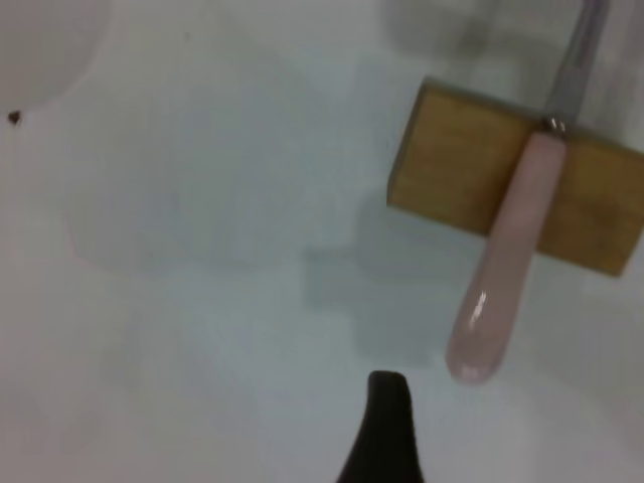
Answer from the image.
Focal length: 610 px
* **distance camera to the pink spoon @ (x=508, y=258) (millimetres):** 150
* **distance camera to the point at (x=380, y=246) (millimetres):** 192
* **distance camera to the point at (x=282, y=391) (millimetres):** 210
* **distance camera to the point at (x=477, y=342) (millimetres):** 150
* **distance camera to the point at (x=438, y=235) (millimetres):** 189
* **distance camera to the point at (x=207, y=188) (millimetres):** 195
